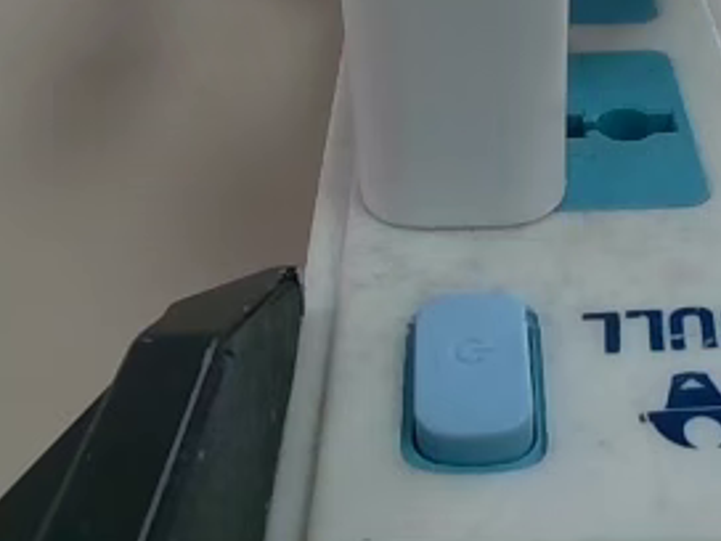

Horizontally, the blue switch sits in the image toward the right.
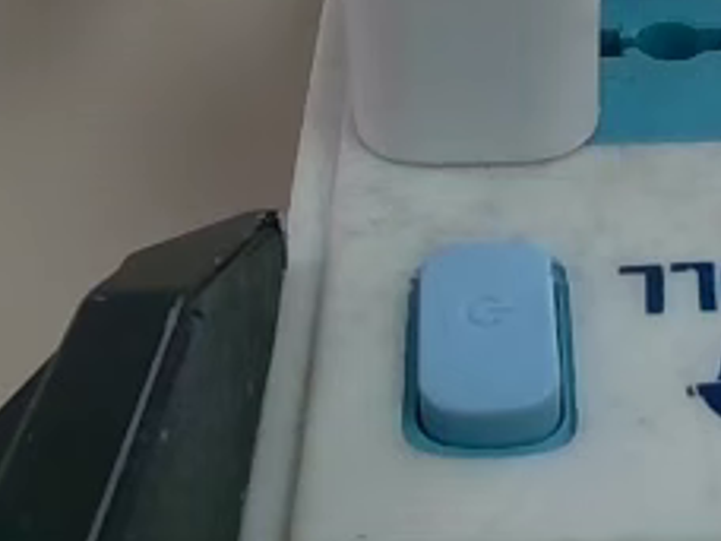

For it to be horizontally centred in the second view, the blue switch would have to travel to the left.
